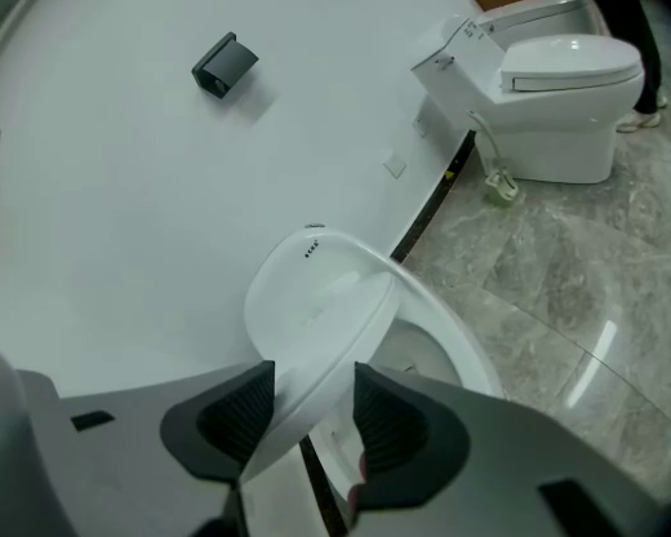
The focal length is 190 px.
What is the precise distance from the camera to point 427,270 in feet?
2.739

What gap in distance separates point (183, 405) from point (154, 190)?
29.14 inches

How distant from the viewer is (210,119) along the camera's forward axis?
45.5cm

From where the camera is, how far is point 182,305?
0.628 metres

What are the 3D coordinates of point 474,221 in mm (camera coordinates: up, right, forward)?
(200, 599, 754)

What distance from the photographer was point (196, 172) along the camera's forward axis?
50.0 cm

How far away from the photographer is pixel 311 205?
69.6 cm

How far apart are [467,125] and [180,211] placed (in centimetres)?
106.3

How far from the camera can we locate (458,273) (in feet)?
2.358

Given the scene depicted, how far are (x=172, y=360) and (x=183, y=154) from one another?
2.870 ft

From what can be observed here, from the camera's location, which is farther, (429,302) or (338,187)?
(338,187)

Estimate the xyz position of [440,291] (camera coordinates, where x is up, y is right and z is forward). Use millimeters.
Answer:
(-89, 421, 745)

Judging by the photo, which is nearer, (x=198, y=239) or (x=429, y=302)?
(x=429, y=302)

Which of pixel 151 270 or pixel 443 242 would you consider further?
pixel 443 242

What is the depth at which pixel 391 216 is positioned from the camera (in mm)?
848

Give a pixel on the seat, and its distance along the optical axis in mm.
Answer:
(457, 342), 265 mm

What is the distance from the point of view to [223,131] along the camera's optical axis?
0.487 m

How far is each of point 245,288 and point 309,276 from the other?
15.11 inches
